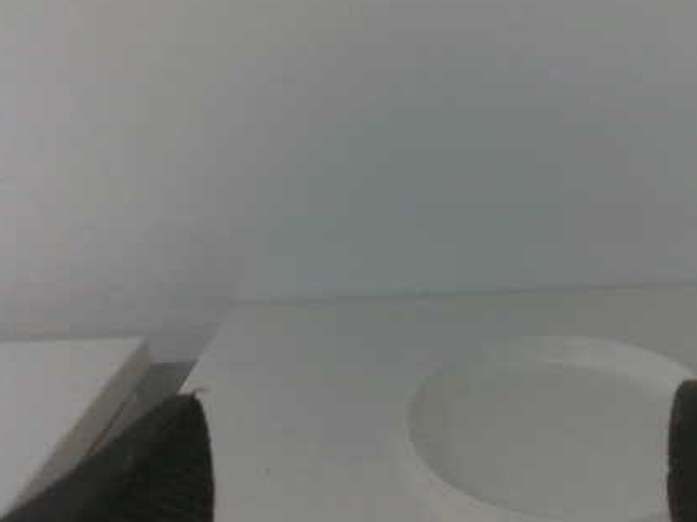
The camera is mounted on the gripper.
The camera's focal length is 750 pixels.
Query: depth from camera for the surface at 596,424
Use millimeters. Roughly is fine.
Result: 447 mm
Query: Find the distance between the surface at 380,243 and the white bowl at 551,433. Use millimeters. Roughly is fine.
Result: 248 mm
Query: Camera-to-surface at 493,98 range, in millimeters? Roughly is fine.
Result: 582 mm
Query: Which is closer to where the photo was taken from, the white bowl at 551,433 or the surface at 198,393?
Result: the white bowl at 551,433
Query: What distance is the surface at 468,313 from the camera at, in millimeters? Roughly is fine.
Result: 613 mm
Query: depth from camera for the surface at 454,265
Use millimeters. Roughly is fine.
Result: 642 mm
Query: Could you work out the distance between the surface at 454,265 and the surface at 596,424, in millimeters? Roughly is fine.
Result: 226 mm
